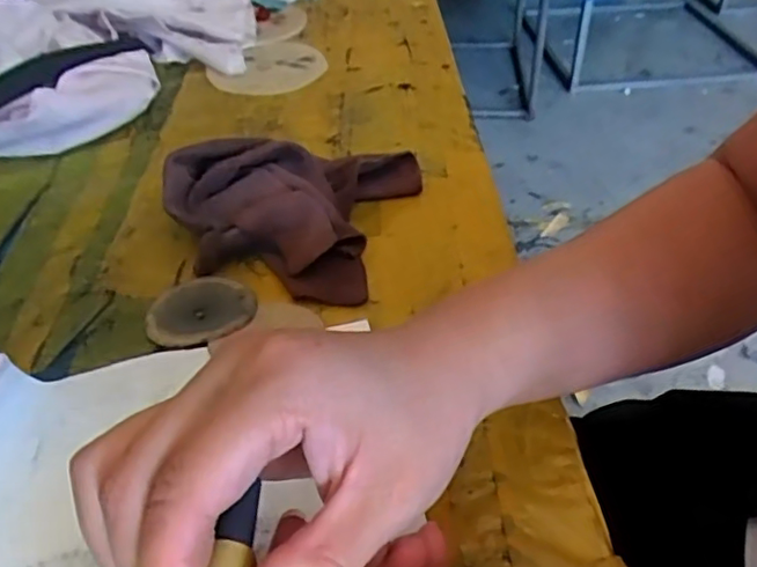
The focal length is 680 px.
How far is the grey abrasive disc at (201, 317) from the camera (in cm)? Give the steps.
Edge pixels: (145, 332), (254, 293)
True size ~ 6.4 cm
Size in pixels = sqrt((254 - 145)**2 + (332 - 293)**2) = 116 px
Depth = focal length * true size / size in pixels = 680 * 6.4 / 116 = 37.5 cm
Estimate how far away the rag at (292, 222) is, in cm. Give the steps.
Edge pixels: (164, 166), (422, 191)
True size ~ 16.5 cm
Size in pixels = sqrt((422 - 164)**2 + (191 - 166)**2) = 259 px
Depth = focal length * true size / size in pixels = 680 * 16.5 / 259 = 43.3 cm
